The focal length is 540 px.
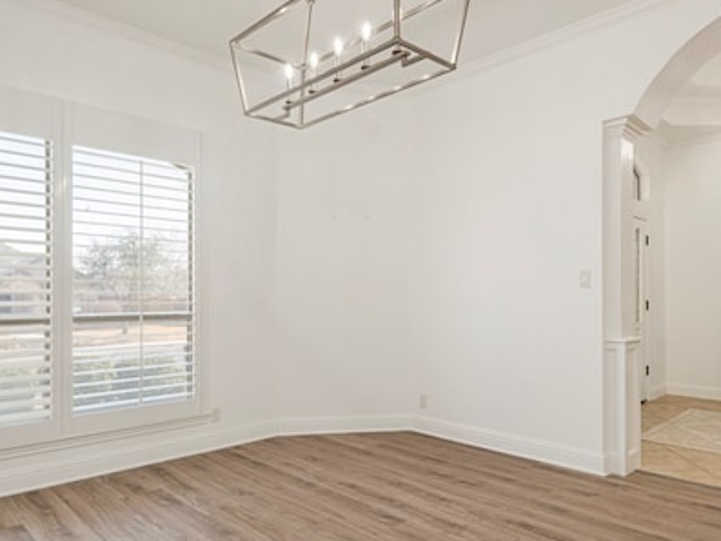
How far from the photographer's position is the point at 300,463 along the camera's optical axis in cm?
410

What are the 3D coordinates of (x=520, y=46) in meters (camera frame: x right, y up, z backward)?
(1.27, 1.77, -4.14)

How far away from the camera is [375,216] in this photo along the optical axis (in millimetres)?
5088

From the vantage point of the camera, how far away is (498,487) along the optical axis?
345 cm

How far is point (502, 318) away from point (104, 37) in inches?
142

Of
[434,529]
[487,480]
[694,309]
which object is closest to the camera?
[434,529]

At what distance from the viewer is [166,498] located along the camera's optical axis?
3.54m

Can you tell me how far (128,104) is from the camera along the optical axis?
167 inches

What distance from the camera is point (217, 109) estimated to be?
184 inches

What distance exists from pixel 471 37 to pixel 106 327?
341 centimetres

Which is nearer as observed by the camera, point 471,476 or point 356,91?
point 471,476

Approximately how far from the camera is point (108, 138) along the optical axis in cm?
413

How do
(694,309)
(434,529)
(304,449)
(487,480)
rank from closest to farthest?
1. (434,529)
2. (487,480)
3. (304,449)
4. (694,309)

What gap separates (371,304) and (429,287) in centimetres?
56

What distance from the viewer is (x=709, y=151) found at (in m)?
5.93

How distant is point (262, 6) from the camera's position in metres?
3.81

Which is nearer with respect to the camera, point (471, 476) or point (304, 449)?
point (471, 476)

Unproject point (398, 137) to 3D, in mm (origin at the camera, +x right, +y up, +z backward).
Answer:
(382, 1266, -5142)

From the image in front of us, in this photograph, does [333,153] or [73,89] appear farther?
[333,153]

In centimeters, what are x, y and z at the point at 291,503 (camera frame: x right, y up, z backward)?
(-40, -141, -335)

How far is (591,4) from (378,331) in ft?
10.3

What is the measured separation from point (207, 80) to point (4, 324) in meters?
2.31

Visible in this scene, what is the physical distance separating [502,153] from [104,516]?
367 cm
